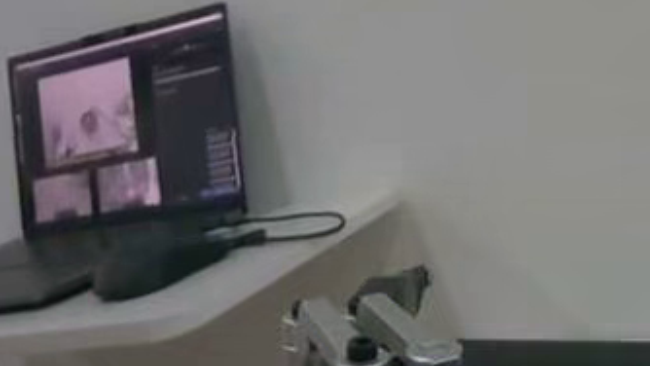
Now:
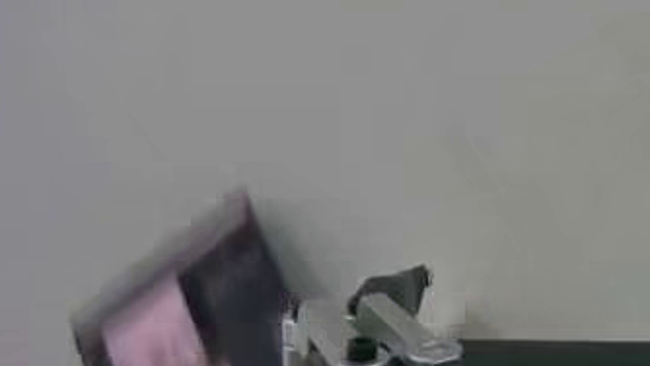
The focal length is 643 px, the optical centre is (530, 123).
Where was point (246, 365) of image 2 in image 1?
[171, 164]
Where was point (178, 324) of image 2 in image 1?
[117, 100]
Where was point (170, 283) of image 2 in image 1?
[122, 58]
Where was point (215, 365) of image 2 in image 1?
[141, 152]
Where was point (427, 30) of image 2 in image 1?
out of view
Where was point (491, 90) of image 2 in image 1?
[501, 7]
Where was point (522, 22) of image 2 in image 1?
out of view
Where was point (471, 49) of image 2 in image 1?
out of view
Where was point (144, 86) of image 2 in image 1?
out of view
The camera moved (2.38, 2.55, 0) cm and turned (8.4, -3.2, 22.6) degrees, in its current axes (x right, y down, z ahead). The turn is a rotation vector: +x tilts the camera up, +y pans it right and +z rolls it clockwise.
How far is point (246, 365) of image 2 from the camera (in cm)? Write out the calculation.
Match in image 1: (171, 164)
Lens distortion: small
Without the rotation = (171, 164) rotated by (-8.4, 3.2, -22.6) degrees = (266, 386)
Shift in y = 386 - 365 = 21 px
Pixels from centre = 386 - 123 = 263 px
Depth = (focal length * move down - pixels from centre * move ahead) / shift = (643 * 2.55 - 263 * 0) / 21 = (1639.65 - 0) / 21 = 1639.65 / 21 = 78.1 cm
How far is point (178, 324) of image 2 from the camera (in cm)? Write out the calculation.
Match in image 1: (117, 100)
Lens distortion: small
Without the rotation = (117, 100) rotated by (-8.4, 3.2, -22.6) degrees = (197, 344)
Shift in y = 344 - 324 = 20 px
Pixels from centre = 344 - 123 = 221 px
Depth = (focal length * move down - pixels from centre * move ahead) / shift = (643 * 2.55 - 221 * 0) / 20 = (1639.65 - 0) / 20 = 1639.65 / 20 = 82.0 cm
